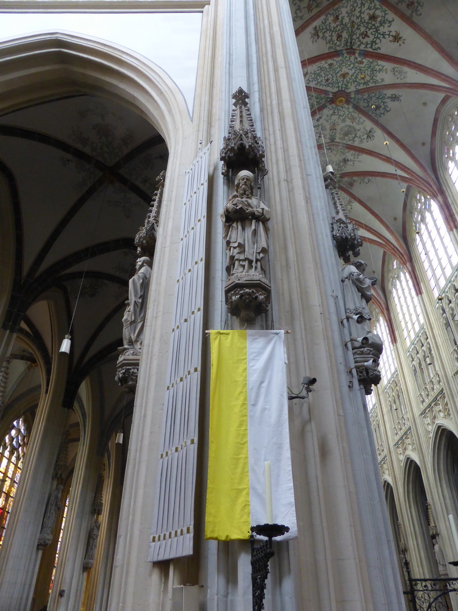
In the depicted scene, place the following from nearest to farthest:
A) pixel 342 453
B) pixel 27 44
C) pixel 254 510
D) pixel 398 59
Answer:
pixel 254 510
pixel 342 453
pixel 27 44
pixel 398 59

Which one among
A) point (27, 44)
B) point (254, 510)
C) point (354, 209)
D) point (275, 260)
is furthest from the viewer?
point (354, 209)

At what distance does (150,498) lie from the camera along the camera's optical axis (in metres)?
3.73

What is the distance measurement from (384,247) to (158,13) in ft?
40.0

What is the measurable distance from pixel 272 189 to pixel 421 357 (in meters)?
13.1

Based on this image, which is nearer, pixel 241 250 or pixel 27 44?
pixel 241 250

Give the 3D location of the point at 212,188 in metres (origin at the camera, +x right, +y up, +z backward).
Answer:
(-0.18, 1.31, -5.43)

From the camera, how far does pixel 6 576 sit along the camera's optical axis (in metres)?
10.5

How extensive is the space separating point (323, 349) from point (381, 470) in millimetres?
18042

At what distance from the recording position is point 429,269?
16.4 metres

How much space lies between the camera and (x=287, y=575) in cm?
292

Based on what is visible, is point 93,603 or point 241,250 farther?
point 93,603

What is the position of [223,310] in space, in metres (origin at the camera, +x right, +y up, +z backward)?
(-0.05, -0.04, -4.21)

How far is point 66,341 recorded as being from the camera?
8.88m

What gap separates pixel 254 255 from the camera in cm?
416

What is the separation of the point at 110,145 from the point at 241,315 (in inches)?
333

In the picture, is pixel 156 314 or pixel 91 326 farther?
pixel 91 326

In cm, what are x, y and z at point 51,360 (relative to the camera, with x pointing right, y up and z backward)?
(-538, -167, -1462)

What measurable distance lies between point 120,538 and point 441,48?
1477 centimetres

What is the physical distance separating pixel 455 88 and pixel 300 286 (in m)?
12.3

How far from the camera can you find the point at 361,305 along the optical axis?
17.5ft

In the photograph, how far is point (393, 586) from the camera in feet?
13.0

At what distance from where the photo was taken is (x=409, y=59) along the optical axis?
1384 centimetres
